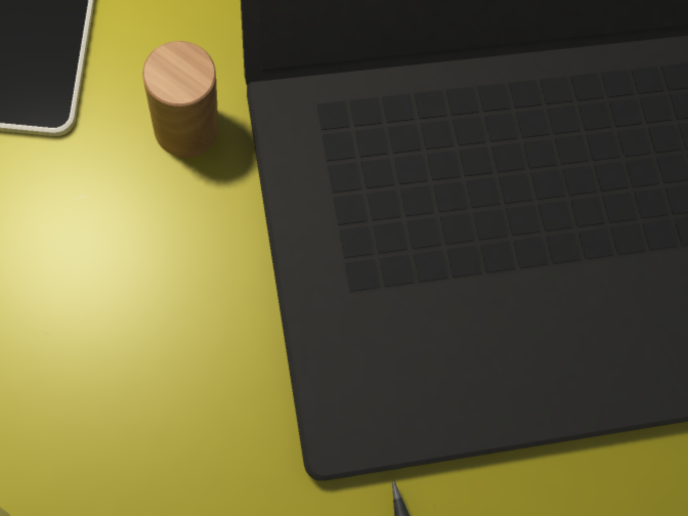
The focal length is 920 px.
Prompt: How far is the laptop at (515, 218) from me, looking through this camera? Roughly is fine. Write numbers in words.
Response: five hundred fifteen millimetres

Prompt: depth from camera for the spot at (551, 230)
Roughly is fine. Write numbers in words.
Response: five hundred seventeen millimetres

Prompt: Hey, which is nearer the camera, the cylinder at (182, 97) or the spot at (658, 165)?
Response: the cylinder at (182, 97)

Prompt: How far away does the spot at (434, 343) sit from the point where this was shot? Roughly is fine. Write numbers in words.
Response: four hundred ninety millimetres

